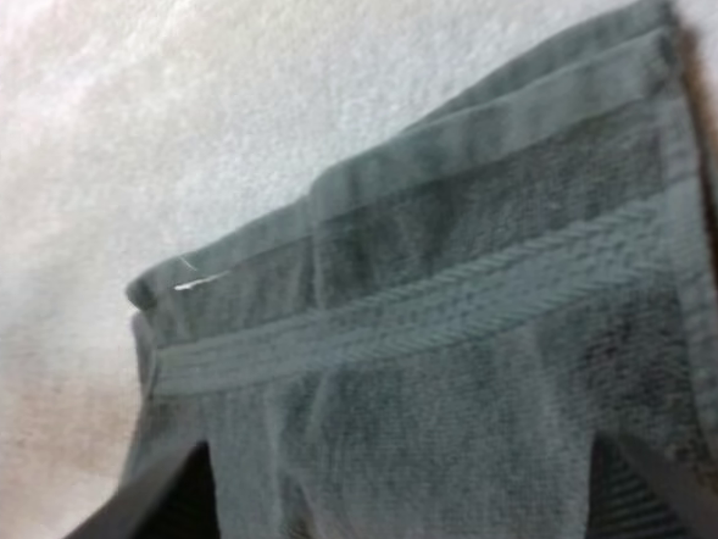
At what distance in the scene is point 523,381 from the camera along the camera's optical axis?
225mm

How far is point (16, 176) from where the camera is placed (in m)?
0.52

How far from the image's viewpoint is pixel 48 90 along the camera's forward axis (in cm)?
49.2

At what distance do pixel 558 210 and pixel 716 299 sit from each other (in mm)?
52

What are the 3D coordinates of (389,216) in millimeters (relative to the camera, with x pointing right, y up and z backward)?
(11, 19, -268)

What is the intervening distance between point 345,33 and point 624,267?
0.15 metres

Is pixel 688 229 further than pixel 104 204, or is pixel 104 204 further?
pixel 104 204

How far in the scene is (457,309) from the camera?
0.808 ft

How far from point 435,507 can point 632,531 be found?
0.15 m

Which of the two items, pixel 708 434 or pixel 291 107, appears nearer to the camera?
pixel 708 434

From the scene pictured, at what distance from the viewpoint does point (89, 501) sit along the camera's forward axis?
429mm

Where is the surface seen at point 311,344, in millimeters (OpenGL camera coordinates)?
(-19, -30, -294)

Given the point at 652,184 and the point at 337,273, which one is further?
the point at 337,273

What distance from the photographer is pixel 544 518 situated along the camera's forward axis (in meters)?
0.22

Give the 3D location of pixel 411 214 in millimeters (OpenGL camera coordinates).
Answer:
(18, 20, -262)

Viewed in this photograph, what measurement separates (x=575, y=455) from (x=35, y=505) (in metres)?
0.39

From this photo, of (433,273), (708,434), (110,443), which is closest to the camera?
(708,434)

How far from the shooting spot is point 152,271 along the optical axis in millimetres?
389

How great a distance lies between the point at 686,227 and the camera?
0.20m

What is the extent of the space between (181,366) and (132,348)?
0.186ft

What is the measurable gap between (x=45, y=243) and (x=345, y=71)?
11.08 inches

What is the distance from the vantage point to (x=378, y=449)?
0.26 metres

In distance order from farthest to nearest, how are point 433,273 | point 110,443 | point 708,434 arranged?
point 110,443, point 433,273, point 708,434
